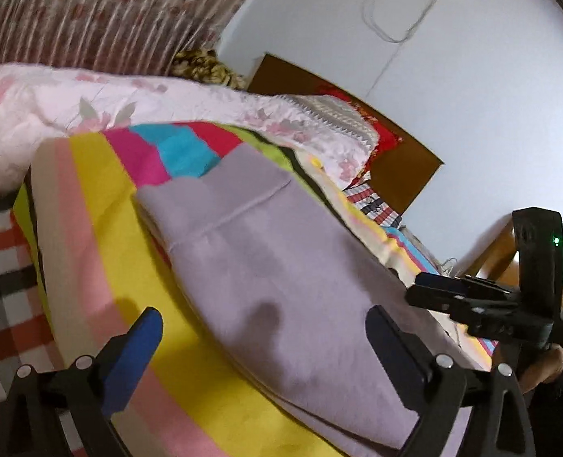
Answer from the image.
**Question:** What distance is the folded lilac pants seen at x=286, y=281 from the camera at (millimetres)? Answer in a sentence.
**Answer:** From where the picture was taken, the folded lilac pants seen at x=286, y=281 is about 173 mm away.

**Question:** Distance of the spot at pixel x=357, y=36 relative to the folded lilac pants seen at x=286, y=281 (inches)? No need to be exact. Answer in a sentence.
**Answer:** The actual distance between the folded lilac pants seen at x=286, y=281 and the spot at pixel x=357, y=36 is close to 74 in.

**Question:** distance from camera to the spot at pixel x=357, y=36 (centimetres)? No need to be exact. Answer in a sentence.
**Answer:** In camera coordinates, the spot at pixel x=357, y=36 has a depth of 131 cm.

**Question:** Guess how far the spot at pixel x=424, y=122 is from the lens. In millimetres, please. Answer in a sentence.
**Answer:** The camera is separated from the spot at pixel x=424, y=122 by 1295 mm.

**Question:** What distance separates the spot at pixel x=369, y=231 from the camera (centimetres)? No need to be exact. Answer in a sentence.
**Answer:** From the lens, the spot at pixel x=369, y=231 is about 40 cm away.

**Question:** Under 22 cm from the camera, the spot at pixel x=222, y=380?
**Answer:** yes

